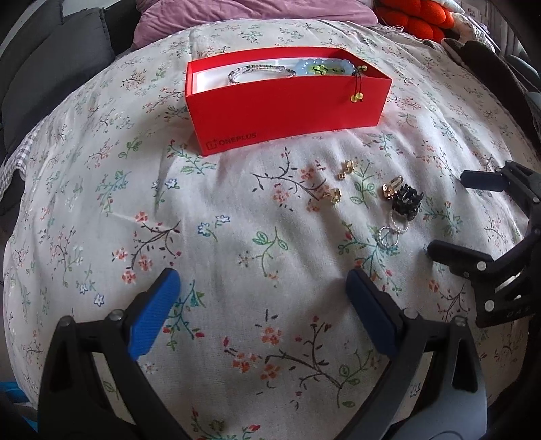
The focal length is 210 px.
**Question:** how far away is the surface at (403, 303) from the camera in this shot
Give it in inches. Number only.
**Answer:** 3.7

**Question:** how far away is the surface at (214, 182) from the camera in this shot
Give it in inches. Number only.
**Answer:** 5.8

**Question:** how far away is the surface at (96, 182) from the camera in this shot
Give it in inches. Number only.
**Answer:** 6.3

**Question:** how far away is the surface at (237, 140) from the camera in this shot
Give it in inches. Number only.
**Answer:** 6.4

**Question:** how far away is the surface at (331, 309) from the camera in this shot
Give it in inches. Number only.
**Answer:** 3.9

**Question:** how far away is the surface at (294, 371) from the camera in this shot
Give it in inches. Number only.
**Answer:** 3.3

